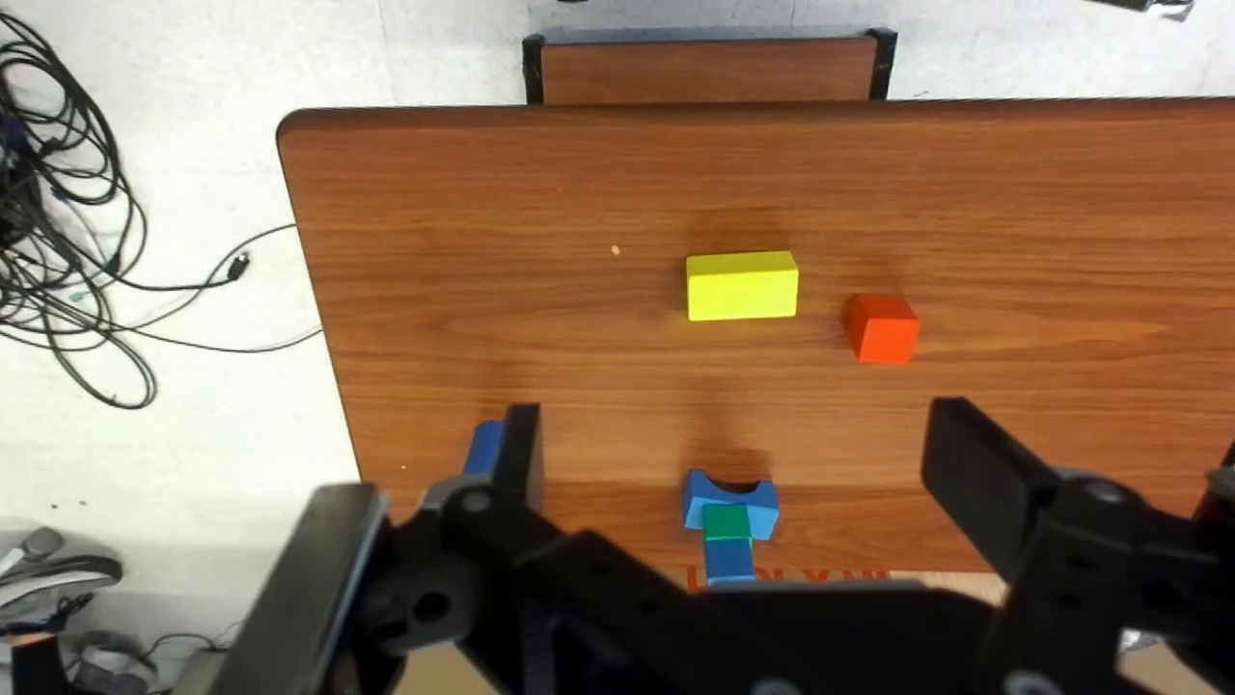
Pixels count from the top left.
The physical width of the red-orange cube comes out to 0.043 m.
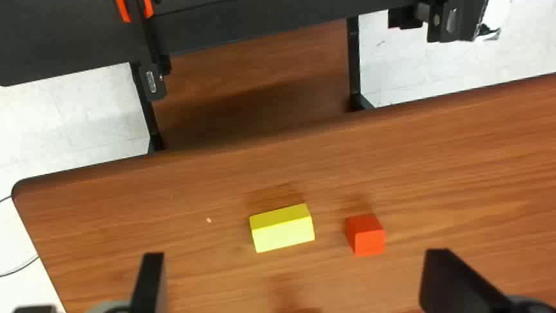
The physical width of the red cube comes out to 0.040 m.
